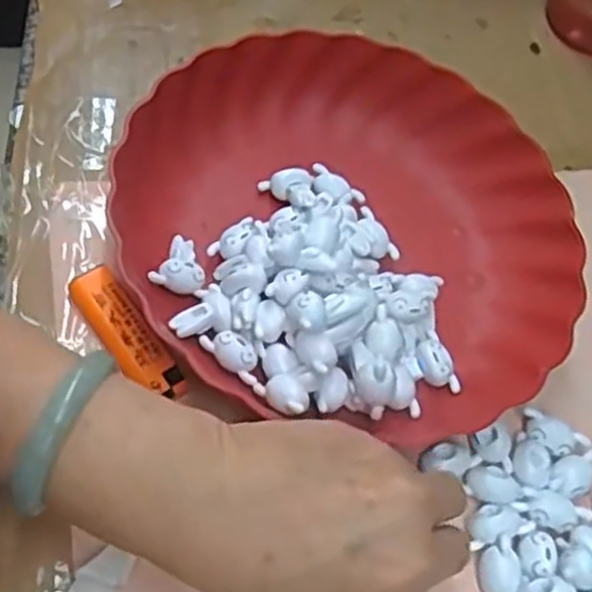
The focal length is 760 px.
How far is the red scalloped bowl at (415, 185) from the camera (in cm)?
41.8
